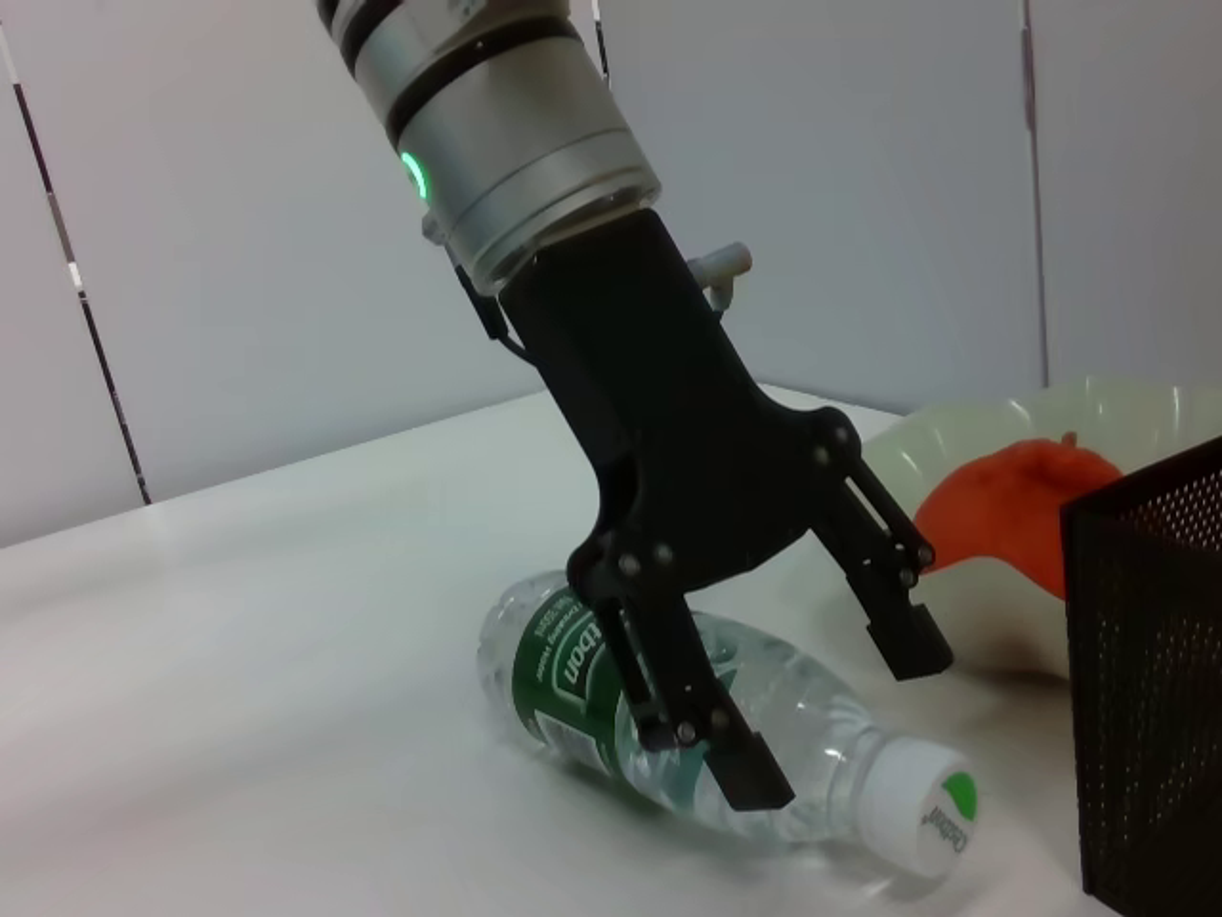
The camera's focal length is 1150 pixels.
### In the robot's view, is the white cap seen at (919, 791) narrower than 0.02 metres?
no

### Assuming the camera doesn't move, which way should the white cap seen at (919, 791) be pushed sideways so it sits in the horizontal centre of the image?
left

### To be centred horizontally in the shot, must the bottle move to the right or to the left?
left

